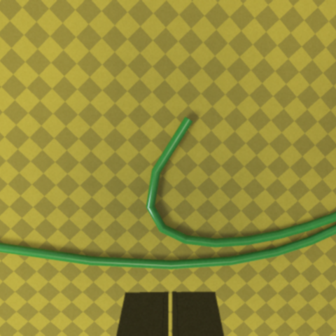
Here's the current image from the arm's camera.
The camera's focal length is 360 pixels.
- distance camera to pixel (x=63, y=158): 186 millimetres.
- viewer distance to pixel (x=316, y=193): 192 millimetres.
- range to pixel (x=134, y=179): 189 millimetres.
- pixel (x=174, y=108) z-depth: 182 millimetres.
